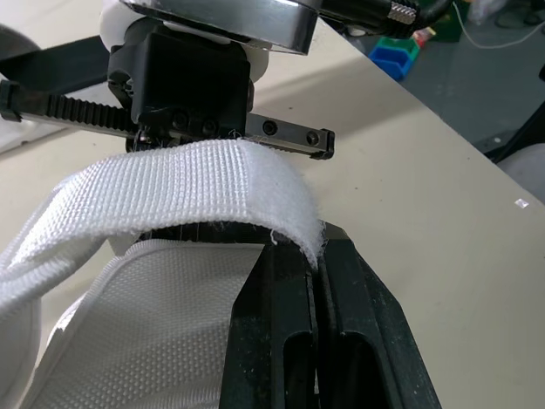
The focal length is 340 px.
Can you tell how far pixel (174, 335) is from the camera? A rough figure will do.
~9 cm
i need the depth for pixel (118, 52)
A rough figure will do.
~11 cm
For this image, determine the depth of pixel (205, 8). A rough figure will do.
~8 cm
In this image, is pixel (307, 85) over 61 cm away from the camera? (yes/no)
No
